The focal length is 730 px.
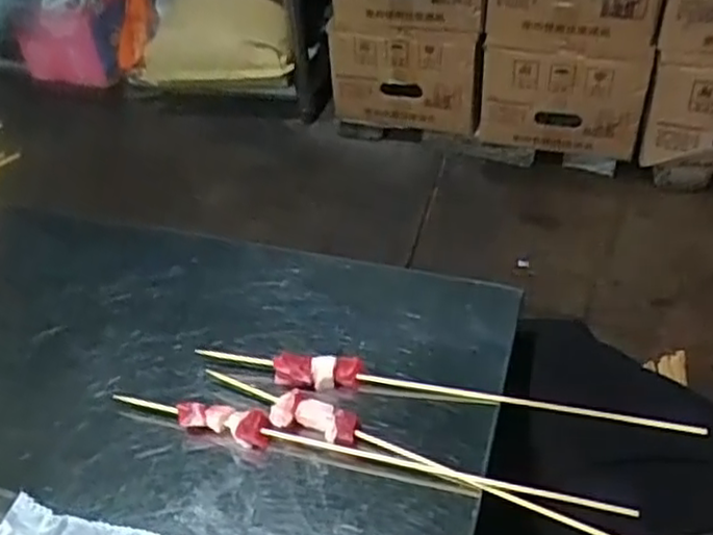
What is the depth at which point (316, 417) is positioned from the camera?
41.7cm

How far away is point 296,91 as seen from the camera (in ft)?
5.087

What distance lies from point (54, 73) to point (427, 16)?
2.889 feet

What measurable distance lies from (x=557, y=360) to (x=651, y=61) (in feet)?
3.663

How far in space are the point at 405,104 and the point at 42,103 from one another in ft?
2.858

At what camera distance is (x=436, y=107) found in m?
1.489

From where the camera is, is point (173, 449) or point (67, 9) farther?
point (67, 9)

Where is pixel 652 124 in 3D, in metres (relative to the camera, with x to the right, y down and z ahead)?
(0.556, -0.270, 1.389)

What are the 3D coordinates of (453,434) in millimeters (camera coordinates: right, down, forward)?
(55, 95, 415)

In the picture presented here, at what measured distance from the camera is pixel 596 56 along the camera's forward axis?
1.358 meters

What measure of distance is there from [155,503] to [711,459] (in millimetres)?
323

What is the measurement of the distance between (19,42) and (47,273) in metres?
1.292

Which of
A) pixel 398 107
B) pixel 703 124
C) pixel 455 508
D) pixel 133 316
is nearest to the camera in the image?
pixel 455 508

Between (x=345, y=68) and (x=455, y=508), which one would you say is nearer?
(x=455, y=508)

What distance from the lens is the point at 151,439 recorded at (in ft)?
1.392

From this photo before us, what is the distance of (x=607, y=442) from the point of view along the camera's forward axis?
451 millimetres

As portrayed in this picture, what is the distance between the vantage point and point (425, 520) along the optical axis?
14.84 inches

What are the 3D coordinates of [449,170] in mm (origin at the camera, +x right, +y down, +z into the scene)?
(189, -199, 1493)

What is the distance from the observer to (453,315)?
481 millimetres

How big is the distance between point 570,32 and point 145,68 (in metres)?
0.881

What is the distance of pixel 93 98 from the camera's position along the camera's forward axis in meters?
1.648

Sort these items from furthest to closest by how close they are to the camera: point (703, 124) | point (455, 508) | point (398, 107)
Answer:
point (398, 107)
point (703, 124)
point (455, 508)
